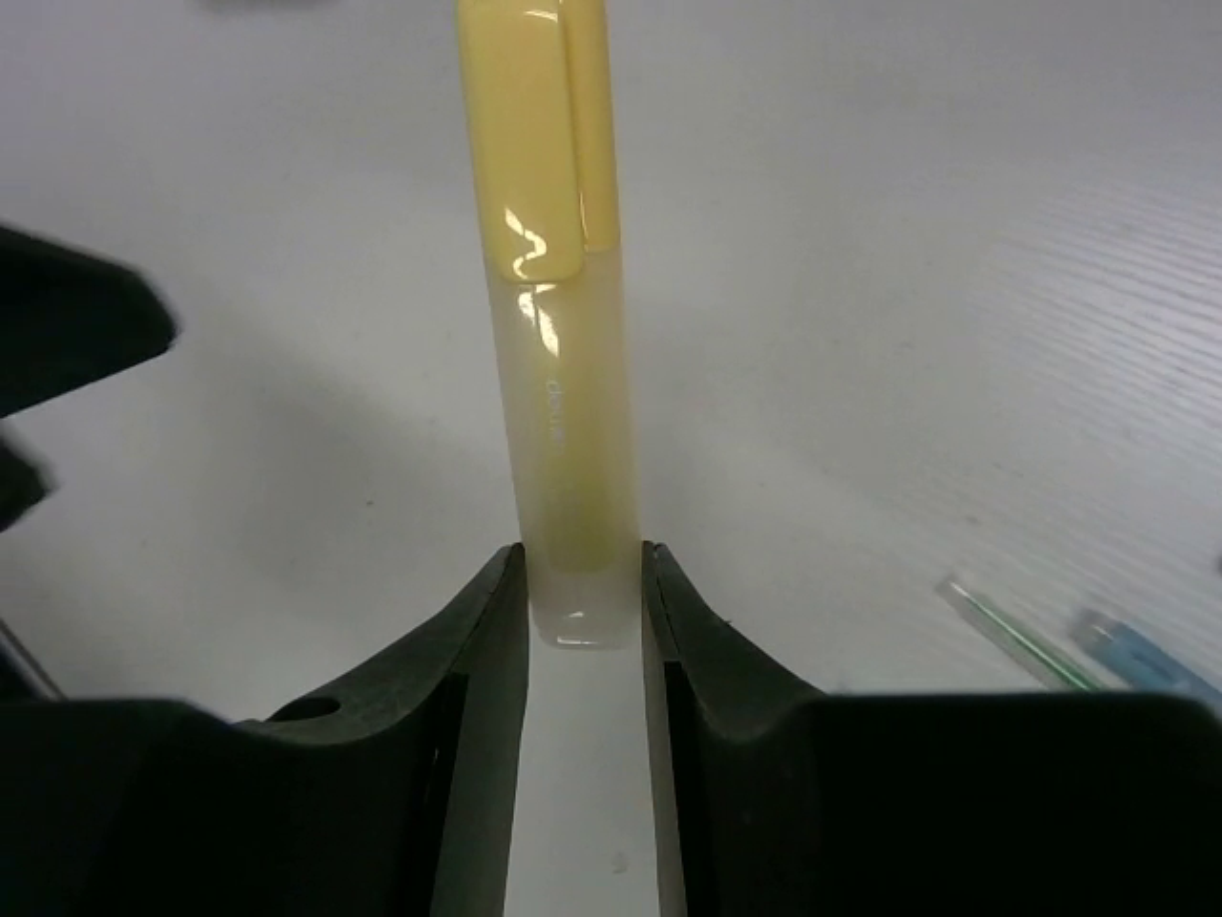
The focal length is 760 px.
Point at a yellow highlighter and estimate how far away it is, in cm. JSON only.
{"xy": [537, 67], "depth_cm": 11.2}
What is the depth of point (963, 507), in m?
0.224
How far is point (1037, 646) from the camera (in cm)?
21.4
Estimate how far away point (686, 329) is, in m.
0.264
